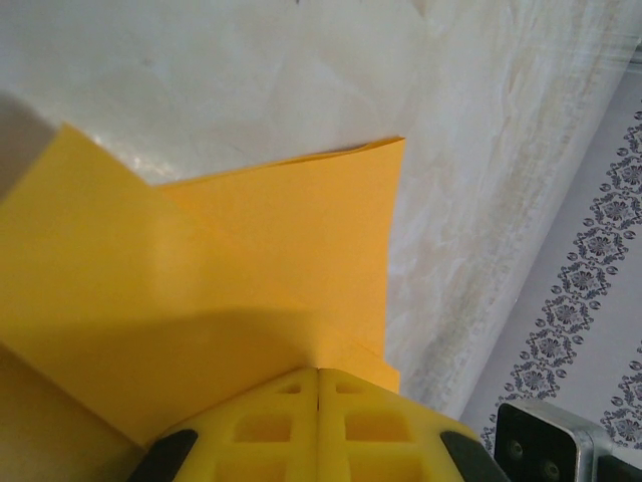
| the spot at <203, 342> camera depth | 6cm. |
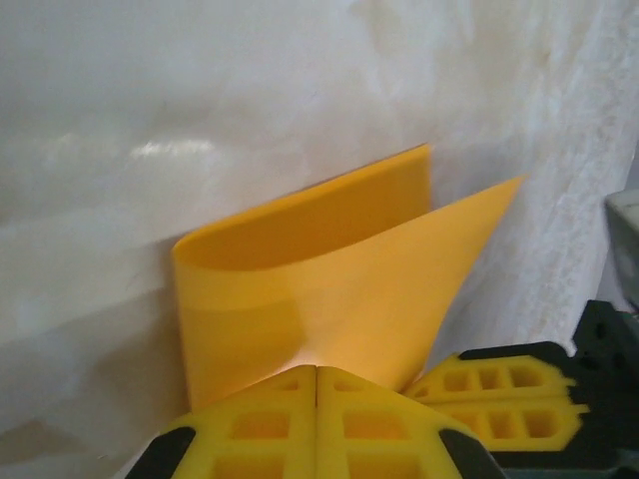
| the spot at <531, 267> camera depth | 26cm. |
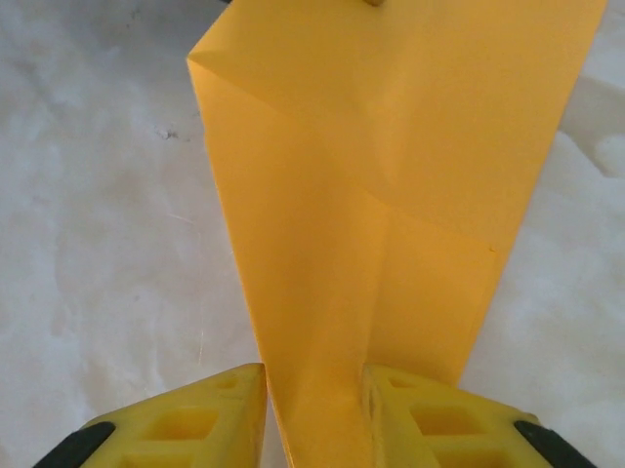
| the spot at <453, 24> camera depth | 12cm. |
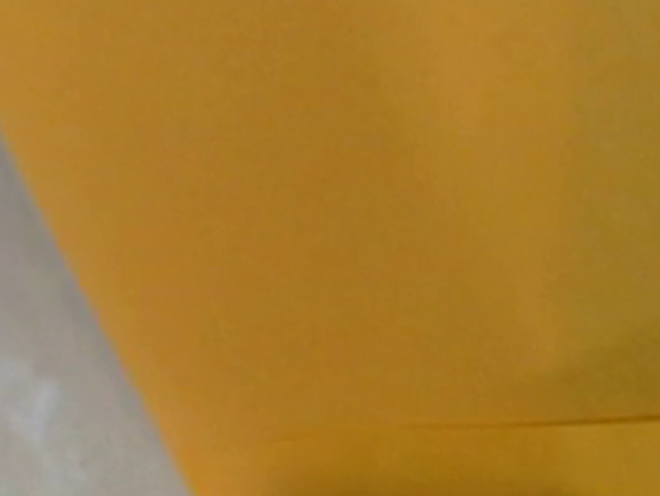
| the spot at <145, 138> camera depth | 9cm. |
